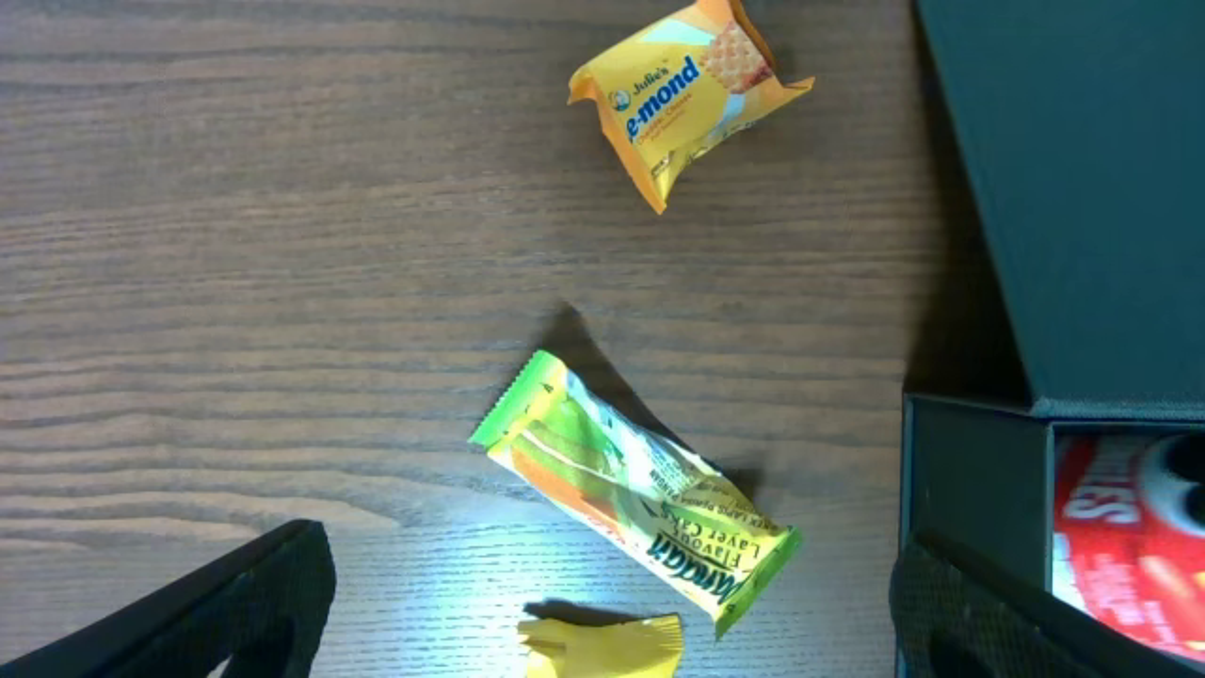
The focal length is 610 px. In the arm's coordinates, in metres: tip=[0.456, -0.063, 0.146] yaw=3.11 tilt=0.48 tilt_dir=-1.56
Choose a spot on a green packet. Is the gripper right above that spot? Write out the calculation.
Green packet: at (612, 471)
Spot straight below the gripper: (611, 440)
Offset right in the image ≈ 0.000 m
Offset up in the image ≈ -0.012 m
Image right, in the arm's axes = (cos(yaw), sin(yaw)) = (cos(3.11), sin(3.11)) = (-1.000, 0.032)
Image up, in the arm's axes = (-sin(yaw), cos(yaw)) = (-0.032, -1.000)
Move = offset right × image right + offset up × image up = 0.000 × (-1.000, 0.032) + (-0.012) × (-0.032, -1.000) = (0.000, 0.012) m
New position = tip + move = (0.456, -0.063) + (0.000, 0.012) = (0.456, -0.051) m
Distance to move = √(0.000² + 0.012²) = 0.012 m
Lined up (within 0.02 m)? 0.012 < 0.02, so yes
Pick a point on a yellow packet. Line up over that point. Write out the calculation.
Yellow packet: at (633, 648)
Spot straight below the gripper: (611, 440)
Offset right in the image ≈ 0.009 m
Offset up in the image ≈ -0.084 m
Image right, in the arm's axes = (cos(yaw), sin(yaw)) = (cos(3.11), sin(3.11)) = (-1.000, 0.032)
Image up, in the arm's axes = (-sin(yaw), cos(yaw)) = (-0.032, -1.000)
Move = offset right × image right + offset up × image up = 0.009 × (-1.000, 0.032) + (-0.084) × (-0.032, -1.000) = (-0.006, 0.084) m
New position = tip + move = (0.456, -0.063) + (-0.006, 0.084) = (0.450, 0.021) m
Distance to move = √((-0.006)² + 0.084²) = 0.084 m
Lined up before moving (within 0.02 m)? 0.084 ≥ 0.02, so no
